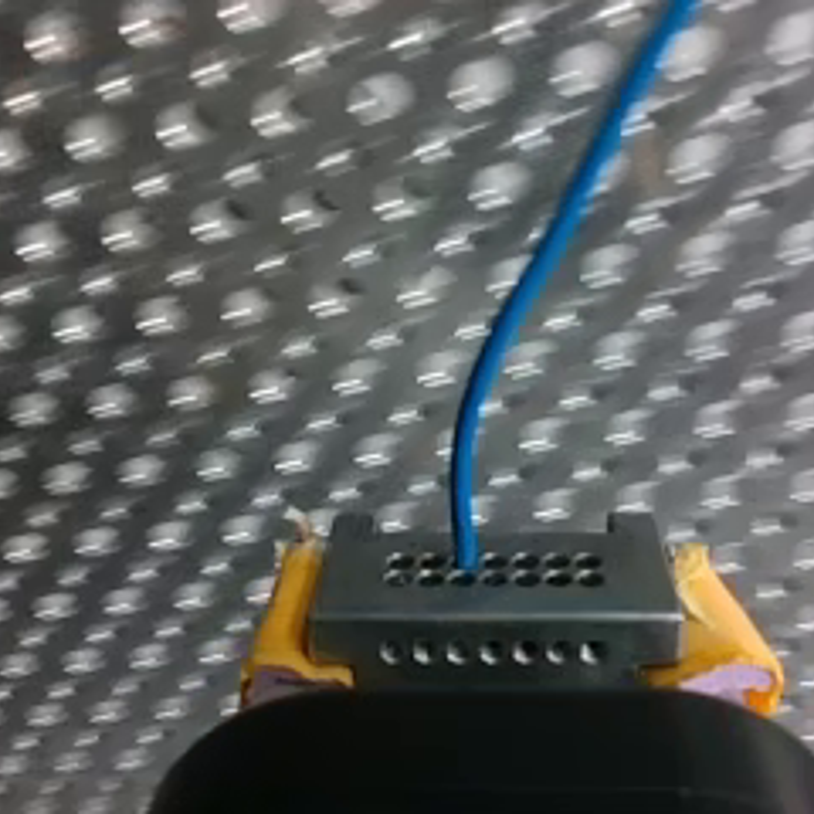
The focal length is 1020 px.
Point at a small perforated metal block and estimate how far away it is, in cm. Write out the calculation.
Pixel: (557, 618)
Opposite edges: (317, 600), (676, 600)
Apparent span = 676 - 317 = 359 px
True span: about 4.0 cm
Distance = focal length * true span / apparent span = 1020 * 4.0 / 359 = 11.4 cm
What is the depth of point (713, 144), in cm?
19.8
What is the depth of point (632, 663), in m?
0.113
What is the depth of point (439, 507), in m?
0.249
